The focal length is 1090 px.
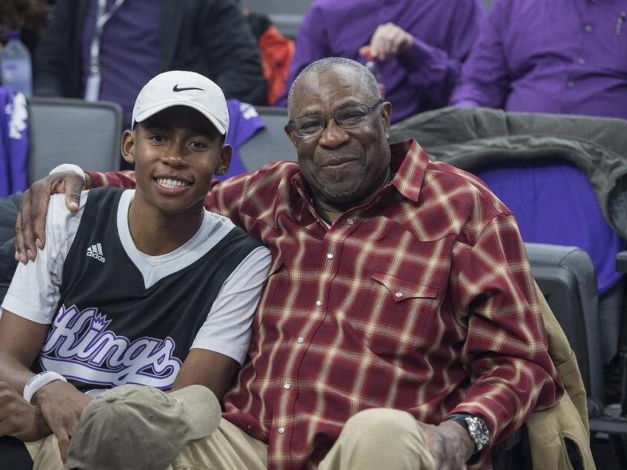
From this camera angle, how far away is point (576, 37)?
4046 mm

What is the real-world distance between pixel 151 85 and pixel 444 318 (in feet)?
2.90

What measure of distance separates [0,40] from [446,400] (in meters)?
3.09

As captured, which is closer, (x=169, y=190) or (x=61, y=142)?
(x=169, y=190)

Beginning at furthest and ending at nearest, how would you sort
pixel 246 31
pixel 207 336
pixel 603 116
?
1. pixel 246 31
2. pixel 603 116
3. pixel 207 336

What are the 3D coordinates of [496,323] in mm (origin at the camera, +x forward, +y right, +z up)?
(2382, 401, -195)

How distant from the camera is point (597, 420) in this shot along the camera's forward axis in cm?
297

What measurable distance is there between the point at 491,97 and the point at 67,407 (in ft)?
8.18

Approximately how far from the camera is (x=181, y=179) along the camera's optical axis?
8.42 ft

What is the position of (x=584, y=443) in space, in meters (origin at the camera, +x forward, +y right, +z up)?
(2.41, 0.60, -0.46)

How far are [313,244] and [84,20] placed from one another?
8.20 feet

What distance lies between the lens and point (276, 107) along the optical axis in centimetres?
457

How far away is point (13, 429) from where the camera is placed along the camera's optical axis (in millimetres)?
2342

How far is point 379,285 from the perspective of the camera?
2.50m

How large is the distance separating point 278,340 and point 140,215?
0.46m

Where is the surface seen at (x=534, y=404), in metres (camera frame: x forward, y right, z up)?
(2.35, 0.48, -0.37)

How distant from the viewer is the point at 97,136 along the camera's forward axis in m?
4.10

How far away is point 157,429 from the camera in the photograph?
2.17 m

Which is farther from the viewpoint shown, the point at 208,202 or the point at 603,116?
the point at 603,116

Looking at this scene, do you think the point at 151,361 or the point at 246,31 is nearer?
the point at 151,361

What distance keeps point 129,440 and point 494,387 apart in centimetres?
77

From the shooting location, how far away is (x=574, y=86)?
4.05 meters

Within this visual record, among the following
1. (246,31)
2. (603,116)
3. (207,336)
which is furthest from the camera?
(246,31)
